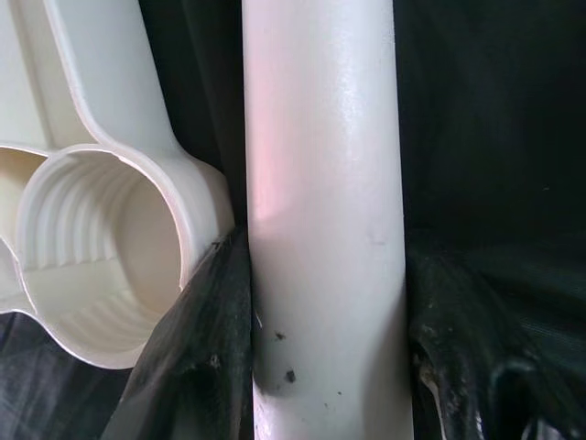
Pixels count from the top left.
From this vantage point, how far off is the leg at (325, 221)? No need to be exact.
0.07m.
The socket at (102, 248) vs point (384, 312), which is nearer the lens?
Point (384, 312).
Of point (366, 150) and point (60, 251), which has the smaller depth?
Point (366, 150).
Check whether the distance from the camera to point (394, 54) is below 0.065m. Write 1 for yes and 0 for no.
0
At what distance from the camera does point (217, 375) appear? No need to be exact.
0.06m.
